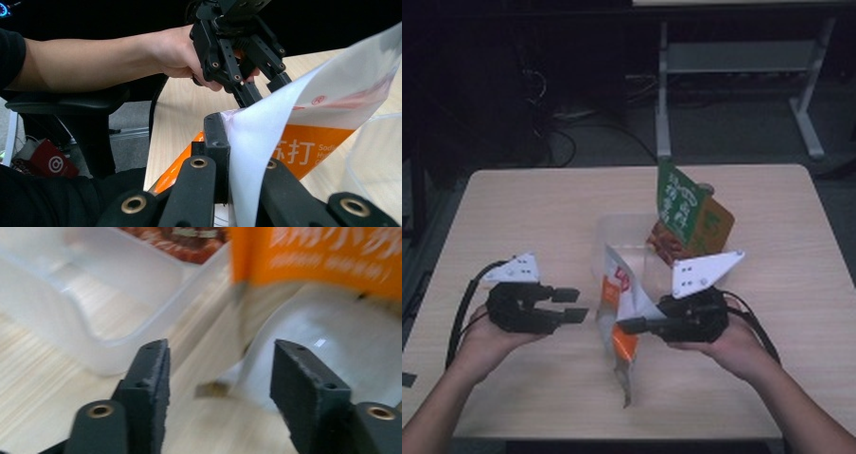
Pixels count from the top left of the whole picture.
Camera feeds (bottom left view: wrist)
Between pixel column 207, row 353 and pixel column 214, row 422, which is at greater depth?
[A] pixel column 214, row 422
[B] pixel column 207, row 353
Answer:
[B]
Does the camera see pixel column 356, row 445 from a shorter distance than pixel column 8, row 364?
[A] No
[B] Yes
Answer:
[B]
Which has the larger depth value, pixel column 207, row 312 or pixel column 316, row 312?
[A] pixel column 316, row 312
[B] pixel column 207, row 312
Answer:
[B]
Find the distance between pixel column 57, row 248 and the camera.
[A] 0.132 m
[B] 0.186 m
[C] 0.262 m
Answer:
[C]
